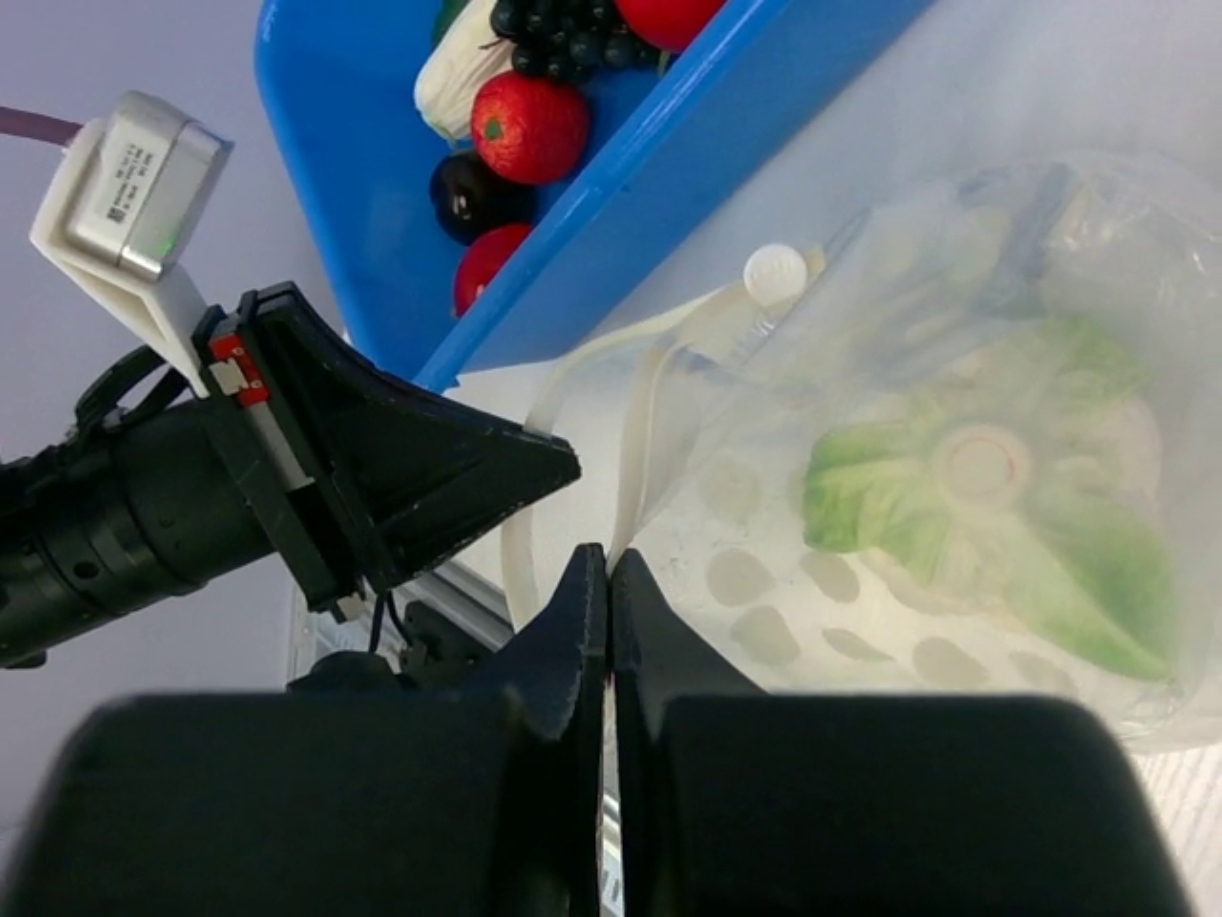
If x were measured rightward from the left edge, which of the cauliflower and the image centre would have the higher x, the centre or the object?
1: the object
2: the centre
1
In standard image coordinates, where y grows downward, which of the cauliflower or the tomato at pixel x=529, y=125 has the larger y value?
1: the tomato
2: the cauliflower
2
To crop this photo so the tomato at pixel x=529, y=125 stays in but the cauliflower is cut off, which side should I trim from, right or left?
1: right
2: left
1
